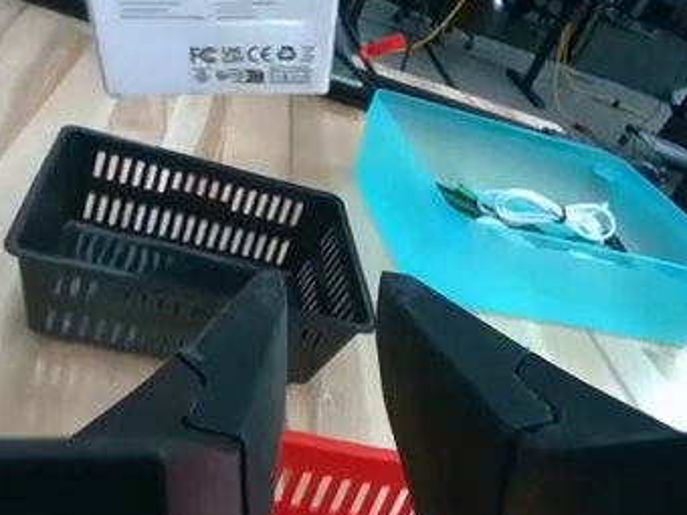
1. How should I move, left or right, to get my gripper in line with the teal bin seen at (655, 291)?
Right
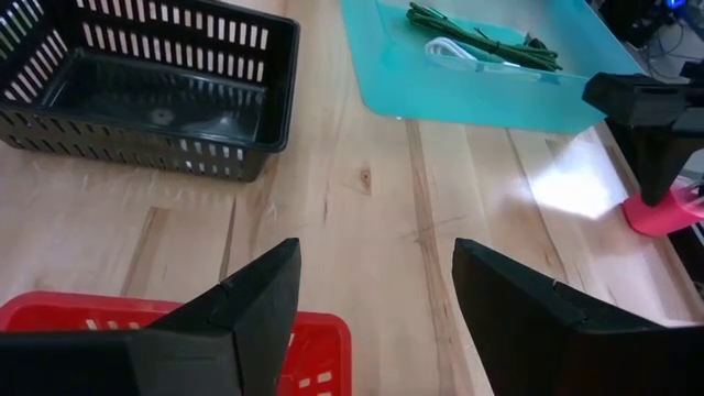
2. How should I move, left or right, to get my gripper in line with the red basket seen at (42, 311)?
Left
